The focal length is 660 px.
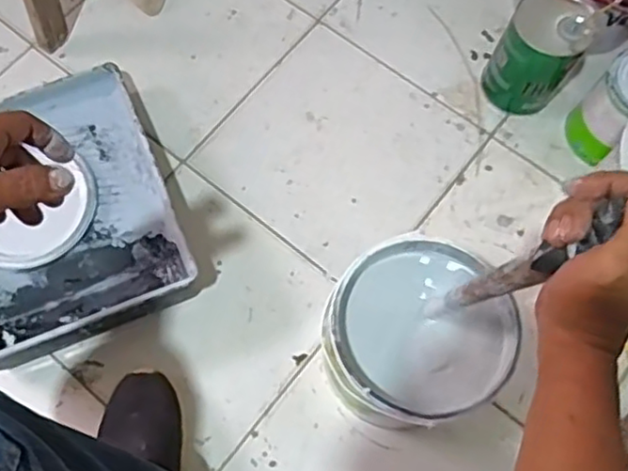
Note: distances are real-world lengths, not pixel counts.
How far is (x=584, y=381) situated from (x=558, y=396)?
0.02 meters

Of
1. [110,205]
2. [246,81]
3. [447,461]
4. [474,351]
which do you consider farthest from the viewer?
[246,81]

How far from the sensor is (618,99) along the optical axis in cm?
82.3

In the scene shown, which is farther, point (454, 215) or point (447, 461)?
point (454, 215)

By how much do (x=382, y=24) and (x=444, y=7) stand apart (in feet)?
0.33

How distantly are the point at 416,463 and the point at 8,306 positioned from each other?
1.770 feet

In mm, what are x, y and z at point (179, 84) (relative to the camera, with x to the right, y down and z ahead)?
(-200, -225, 960)

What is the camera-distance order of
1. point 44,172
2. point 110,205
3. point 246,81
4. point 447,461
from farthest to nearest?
point 246,81
point 110,205
point 447,461
point 44,172

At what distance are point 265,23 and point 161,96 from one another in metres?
0.20

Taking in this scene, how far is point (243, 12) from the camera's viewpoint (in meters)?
1.01

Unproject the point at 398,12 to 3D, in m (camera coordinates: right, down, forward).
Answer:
(0.128, -0.343, 1.027)

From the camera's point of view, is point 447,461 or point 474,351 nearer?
point 474,351

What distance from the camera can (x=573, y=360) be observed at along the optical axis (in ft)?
1.29

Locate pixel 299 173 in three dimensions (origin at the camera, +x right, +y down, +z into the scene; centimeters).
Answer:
(-2.1, -8.6, 91.6)

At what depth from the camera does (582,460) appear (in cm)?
36.7

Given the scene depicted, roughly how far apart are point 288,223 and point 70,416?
0.37 meters

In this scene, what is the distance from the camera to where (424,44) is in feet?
3.31

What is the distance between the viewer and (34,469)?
0.42 m

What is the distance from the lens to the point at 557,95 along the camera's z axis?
97.9 centimetres

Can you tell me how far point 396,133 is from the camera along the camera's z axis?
0.94 metres

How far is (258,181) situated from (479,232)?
0.30 m

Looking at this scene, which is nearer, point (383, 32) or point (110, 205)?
point (110, 205)

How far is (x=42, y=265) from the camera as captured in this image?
2.709ft
